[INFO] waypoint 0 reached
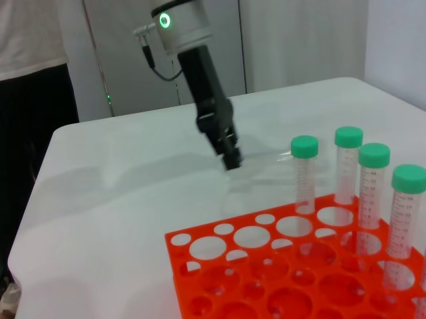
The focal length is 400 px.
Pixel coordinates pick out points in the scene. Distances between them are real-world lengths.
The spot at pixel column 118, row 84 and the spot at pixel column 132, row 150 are 49.8 inches apart.
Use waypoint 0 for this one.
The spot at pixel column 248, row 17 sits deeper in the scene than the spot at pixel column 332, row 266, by 48.6 inches.
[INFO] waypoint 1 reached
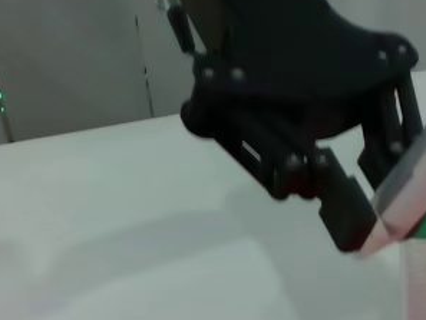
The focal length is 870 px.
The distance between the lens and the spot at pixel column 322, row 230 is 23.2 inches.
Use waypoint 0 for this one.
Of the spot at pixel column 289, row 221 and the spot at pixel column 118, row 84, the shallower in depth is the spot at pixel column 289, row 221.
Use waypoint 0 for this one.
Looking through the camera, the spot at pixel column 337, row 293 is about 11.6 inches away.
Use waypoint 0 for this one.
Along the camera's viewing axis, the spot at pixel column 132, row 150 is 25.2 inches out.
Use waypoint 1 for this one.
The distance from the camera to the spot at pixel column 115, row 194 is 26.4 inches.
